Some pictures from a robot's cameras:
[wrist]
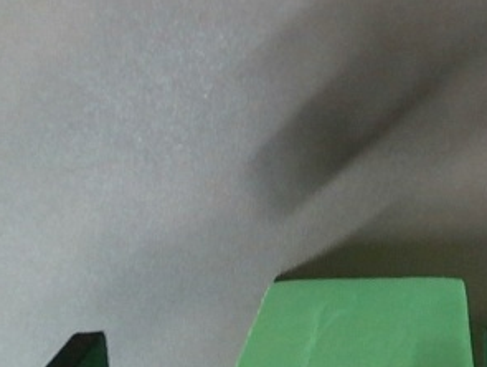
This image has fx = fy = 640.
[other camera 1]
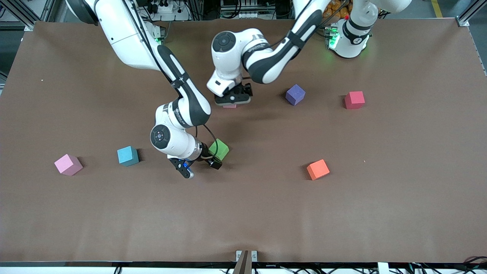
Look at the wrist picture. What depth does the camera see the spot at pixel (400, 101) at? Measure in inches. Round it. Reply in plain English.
The spot at pixel (400, 101) is at a depth of 6 inches.
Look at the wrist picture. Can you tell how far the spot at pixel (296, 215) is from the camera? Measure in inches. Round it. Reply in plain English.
The depth of the spot at pixel (296, 215) is 7 inches.
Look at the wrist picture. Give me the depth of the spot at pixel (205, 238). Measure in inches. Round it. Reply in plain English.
Measured from the camera, the spot at pixel (205, 238) is 8 inches away.
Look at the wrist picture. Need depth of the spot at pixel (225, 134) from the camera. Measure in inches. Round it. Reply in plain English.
The spot at pixel (225, 134) appears at a camera distance of 7 inches.
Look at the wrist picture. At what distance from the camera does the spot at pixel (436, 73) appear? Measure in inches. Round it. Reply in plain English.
From the lens, the spot at pixel (436, 73) is about 6 inches away.
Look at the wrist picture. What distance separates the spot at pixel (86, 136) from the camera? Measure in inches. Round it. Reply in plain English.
Along the camera's viewing axis, the spot at pixel (86, 136) is 8 inches out.
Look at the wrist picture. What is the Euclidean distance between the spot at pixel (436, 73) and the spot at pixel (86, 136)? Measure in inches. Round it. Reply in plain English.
A string stretched from the spot at pixel (436, 73) to the spot at pixel (86, 136) would measure 4 inches.
